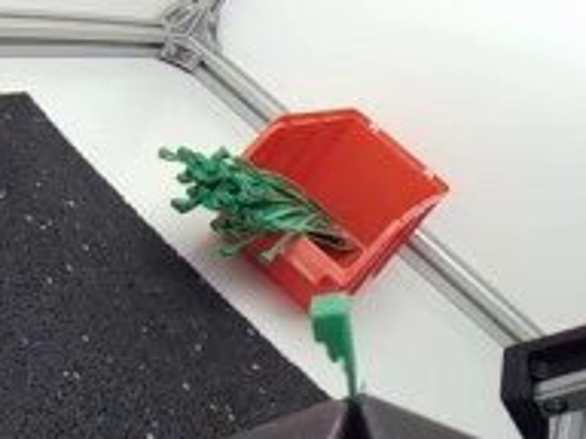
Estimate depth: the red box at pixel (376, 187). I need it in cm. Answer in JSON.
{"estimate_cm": 75.6}

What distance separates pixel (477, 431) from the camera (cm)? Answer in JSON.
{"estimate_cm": 62.8}

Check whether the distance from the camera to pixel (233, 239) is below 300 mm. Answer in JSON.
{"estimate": false}

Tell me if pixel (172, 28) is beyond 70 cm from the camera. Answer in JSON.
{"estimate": true}

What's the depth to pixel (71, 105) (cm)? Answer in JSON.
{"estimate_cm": 67.3}

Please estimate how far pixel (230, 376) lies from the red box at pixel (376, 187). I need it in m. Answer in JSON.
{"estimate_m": 0.344}

